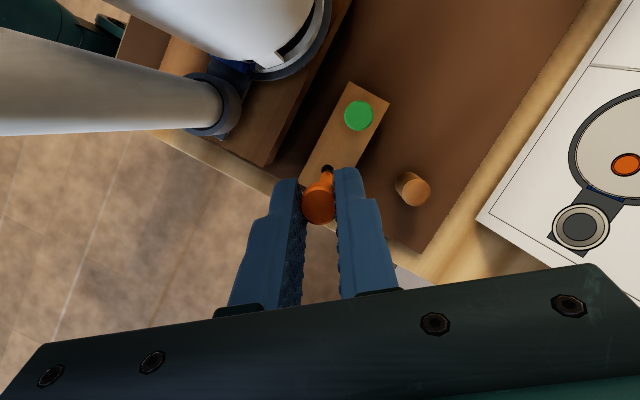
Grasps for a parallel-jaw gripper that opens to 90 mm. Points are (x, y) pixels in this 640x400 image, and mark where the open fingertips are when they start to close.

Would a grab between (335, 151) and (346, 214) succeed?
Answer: No

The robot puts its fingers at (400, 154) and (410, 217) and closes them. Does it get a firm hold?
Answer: Yes

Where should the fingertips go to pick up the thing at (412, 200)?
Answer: [[388, 204], [429, 165]]

